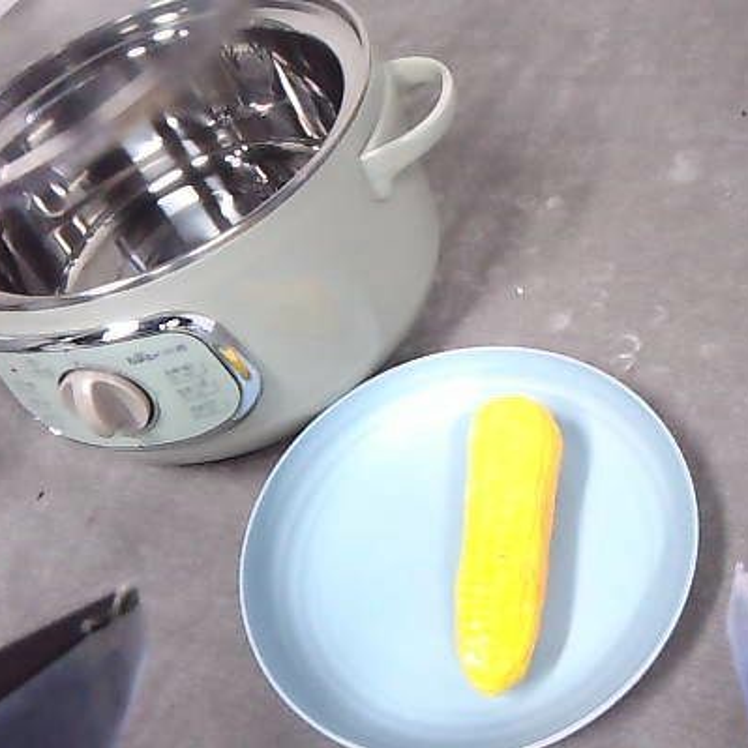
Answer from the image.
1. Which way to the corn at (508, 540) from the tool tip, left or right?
Right.
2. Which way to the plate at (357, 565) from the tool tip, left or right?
Left.
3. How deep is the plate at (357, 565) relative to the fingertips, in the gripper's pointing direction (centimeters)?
22.7 centimeters.
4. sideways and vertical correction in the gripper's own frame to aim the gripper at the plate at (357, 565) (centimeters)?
4.0 centimeters to the left, then 11.9 centimeters down.
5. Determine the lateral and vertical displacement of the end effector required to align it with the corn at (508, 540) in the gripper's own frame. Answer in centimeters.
2.6 centimeters to the right, then 8.4 centimeters down.
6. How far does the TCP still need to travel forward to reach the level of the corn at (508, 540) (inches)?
7.3 inches.
